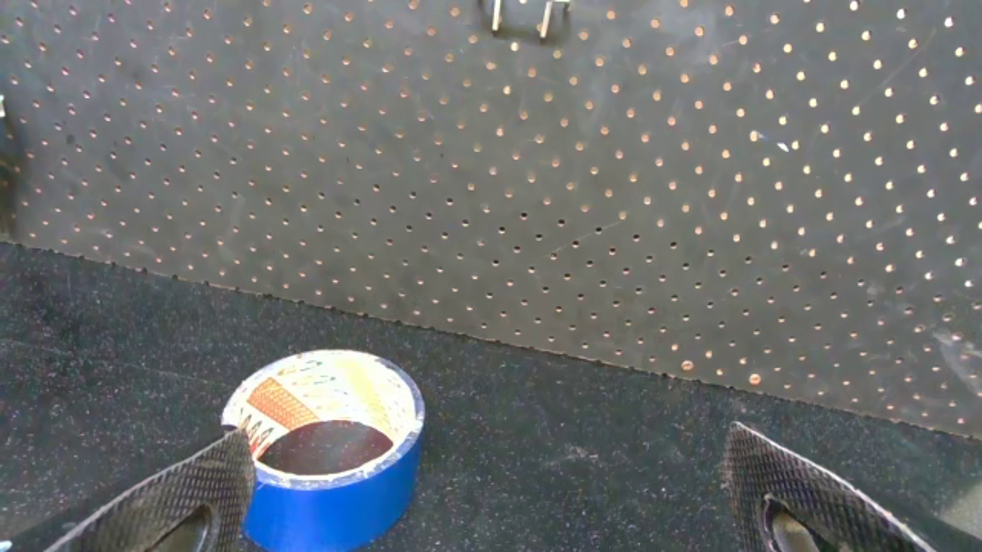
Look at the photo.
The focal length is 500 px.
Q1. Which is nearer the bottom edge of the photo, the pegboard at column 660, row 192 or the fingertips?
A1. The fingertips.

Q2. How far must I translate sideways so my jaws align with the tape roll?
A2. Left: 7.1 cm.

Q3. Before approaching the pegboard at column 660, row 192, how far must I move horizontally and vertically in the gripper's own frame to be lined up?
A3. Right: 10.7 cm, then down: 2.9 cm.

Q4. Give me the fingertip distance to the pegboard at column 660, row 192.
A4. Roughly 26.5 cm.

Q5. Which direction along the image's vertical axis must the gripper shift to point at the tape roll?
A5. Down.

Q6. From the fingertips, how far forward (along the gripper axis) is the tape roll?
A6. Roughly 6.7 cm.

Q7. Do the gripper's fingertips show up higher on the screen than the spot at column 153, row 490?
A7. Yes.

